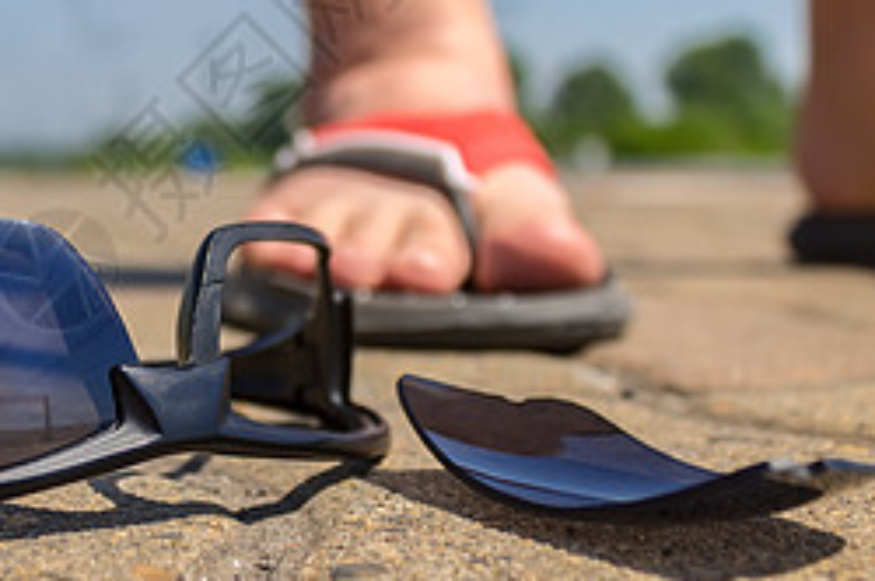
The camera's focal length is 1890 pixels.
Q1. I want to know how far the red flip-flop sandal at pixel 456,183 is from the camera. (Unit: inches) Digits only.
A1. 19.7

